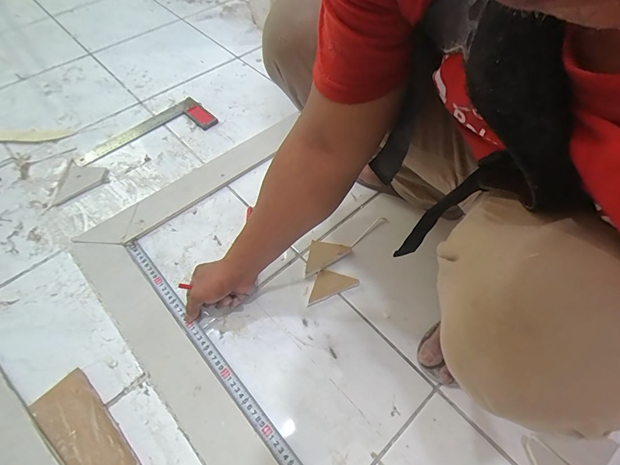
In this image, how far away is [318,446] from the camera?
0.461 meters

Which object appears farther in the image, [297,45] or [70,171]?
[70,171]

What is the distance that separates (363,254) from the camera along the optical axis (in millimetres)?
620

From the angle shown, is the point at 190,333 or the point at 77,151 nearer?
the point at 190,333

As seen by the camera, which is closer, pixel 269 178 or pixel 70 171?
pixel 269 178

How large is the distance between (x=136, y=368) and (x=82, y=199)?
0.366 m

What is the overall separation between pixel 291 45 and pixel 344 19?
0.414 feet

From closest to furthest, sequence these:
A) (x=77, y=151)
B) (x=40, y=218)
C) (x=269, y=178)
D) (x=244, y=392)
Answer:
(x=269, y=178), (x=244, y=392), (x=40, y=218), (x=77, y=151)

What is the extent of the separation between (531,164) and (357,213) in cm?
48.1

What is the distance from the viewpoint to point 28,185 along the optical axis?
69.5 cm

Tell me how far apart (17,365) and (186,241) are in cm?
29.5

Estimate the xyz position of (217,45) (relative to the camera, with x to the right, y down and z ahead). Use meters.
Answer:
(-0.266, -0.539, 1.006)

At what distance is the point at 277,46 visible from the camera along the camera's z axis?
0.396 meters

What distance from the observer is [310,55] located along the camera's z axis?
1.280ft

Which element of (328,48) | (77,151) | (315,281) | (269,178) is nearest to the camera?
(328,48)

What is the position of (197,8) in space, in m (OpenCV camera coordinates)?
(-0.355, -0.710, 1.106)

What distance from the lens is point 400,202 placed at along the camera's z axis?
674 mm

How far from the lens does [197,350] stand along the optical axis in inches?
20.58

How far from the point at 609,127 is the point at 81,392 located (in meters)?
0.626

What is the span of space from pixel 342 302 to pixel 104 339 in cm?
37.4

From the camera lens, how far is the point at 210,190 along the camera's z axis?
690 mm

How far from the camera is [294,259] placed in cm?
61.6

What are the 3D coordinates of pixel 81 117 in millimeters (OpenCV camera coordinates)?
(-525, -266, 803)
